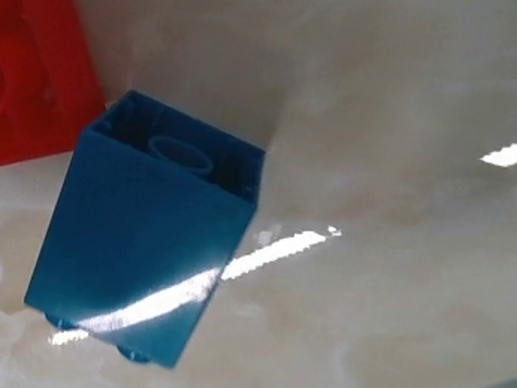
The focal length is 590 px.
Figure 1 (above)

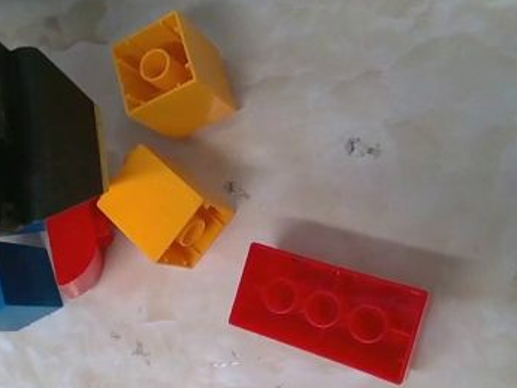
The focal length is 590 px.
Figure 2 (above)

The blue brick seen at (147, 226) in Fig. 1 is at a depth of four inches.
